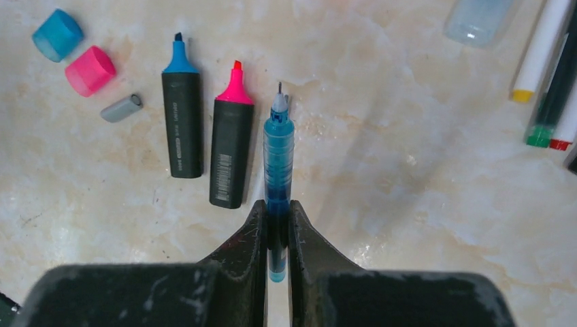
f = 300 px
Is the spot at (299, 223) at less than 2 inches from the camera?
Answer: no
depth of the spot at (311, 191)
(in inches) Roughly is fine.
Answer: 8 inches
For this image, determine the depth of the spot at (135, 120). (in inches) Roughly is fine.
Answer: 9 inches
